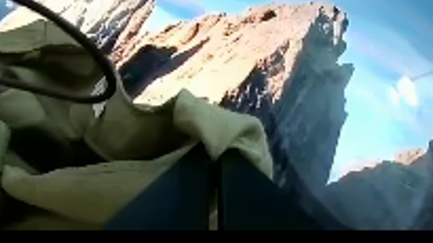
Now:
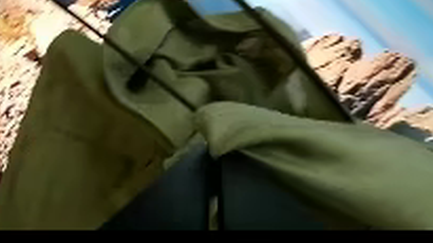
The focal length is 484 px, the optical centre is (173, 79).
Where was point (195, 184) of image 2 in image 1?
on the gripper
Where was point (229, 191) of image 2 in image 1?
on the gripper
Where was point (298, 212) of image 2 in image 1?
on the gripper
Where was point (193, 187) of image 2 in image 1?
on the gripper
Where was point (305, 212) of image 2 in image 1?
on the gripper
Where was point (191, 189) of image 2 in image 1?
on the gripper
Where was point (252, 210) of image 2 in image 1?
on the gripper
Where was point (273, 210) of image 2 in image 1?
on the gripper
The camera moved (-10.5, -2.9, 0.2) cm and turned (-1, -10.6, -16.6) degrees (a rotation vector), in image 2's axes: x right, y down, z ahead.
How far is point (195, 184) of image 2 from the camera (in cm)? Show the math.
In image 1: it moves with the camera, so can't triangulate
Depth ≈ 12.6 cm
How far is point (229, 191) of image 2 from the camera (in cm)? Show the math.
In image 1: it moves with the camera, so can't triangulate
Depth ≈ 12.5 cm
